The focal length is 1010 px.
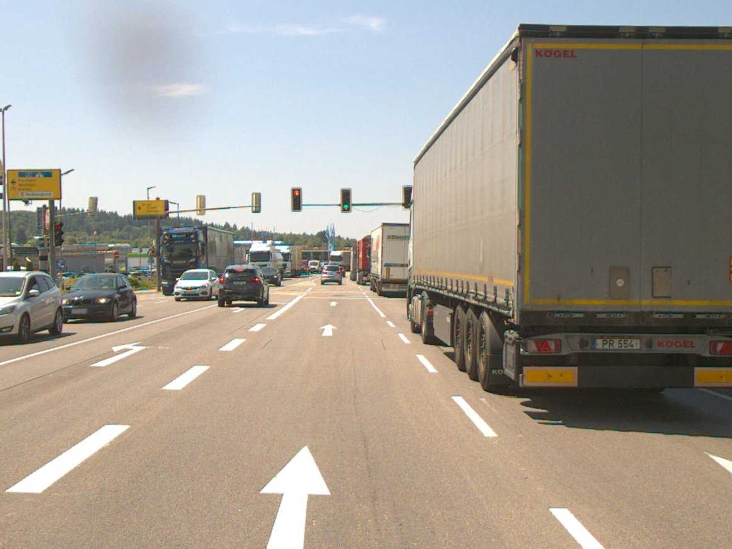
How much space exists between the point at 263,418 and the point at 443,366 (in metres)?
6.26

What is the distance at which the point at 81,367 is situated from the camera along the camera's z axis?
49.4ft

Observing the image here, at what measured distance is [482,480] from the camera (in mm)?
7573

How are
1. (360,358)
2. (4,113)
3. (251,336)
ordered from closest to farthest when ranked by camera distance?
(360,358), (251,336), (4,113)

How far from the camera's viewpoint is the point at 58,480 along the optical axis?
720 cm

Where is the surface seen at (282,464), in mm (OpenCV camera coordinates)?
(-666, 1448, 8082)

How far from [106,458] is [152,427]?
1582mm

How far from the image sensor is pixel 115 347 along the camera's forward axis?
1887 centimetres

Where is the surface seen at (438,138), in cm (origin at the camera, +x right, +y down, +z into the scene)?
(136, -244, 1908)

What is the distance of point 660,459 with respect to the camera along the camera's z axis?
864 centimetres

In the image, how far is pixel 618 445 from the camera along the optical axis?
9.29 meters

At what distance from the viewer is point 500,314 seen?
1277cm

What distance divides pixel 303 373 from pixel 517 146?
572cm

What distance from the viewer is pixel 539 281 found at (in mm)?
10154

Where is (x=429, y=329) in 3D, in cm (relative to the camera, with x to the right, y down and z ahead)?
(132, 108, 2098)

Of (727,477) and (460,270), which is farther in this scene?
(460,270)

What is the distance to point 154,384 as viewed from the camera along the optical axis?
13126 mm

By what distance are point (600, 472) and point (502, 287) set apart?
380 cm

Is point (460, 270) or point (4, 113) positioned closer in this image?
point (460, 270)

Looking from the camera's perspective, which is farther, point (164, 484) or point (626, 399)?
point (626, 399)

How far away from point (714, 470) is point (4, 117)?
42.5m

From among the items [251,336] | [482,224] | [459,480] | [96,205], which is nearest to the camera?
[459,480]

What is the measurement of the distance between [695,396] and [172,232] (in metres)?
51.2
